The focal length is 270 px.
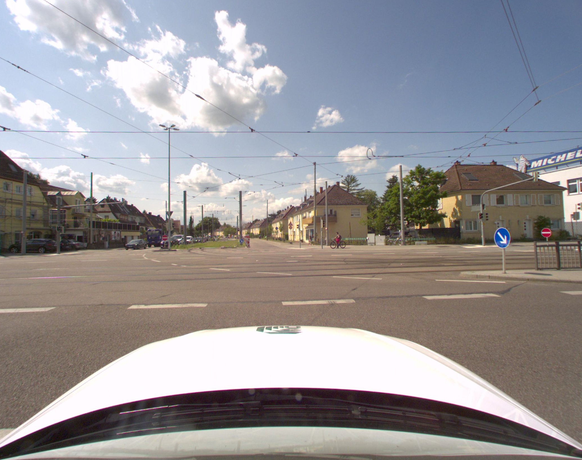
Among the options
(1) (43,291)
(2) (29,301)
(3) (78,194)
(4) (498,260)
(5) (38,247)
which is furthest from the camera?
(3) (78,194)

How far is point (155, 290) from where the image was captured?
23.1 ft

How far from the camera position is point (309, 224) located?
50093 mm

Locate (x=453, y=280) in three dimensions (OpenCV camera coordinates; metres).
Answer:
(4.45, 1.36, 7.83)

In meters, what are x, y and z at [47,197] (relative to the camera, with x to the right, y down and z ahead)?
(-36.41, -4.80, 38.24)

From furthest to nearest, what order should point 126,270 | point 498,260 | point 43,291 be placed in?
1. point 498,260
2. point 126,270
3. point 43,291

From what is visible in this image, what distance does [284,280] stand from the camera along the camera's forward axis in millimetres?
8609

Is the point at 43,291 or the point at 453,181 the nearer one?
the point at 43,291

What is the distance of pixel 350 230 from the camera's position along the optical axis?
46.3 m

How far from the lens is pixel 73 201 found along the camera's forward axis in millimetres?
41657

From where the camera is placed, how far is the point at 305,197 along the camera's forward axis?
221ft

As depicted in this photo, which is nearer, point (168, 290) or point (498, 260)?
point (168, 290)

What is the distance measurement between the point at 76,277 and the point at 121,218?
61225 mm

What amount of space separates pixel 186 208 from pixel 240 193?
28.4ft

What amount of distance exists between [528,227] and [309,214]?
29940 mm

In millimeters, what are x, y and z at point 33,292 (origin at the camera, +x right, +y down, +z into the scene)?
(-6883, 1648, 6880)

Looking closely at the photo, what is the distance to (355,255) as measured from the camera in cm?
1727

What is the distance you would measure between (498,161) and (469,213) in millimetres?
12075

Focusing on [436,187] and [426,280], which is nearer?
[426,280]

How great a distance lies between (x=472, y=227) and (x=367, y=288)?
3177 cm

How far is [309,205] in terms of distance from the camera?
5324 centimetres

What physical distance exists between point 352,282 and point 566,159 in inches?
2068

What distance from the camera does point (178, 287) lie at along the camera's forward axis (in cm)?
738
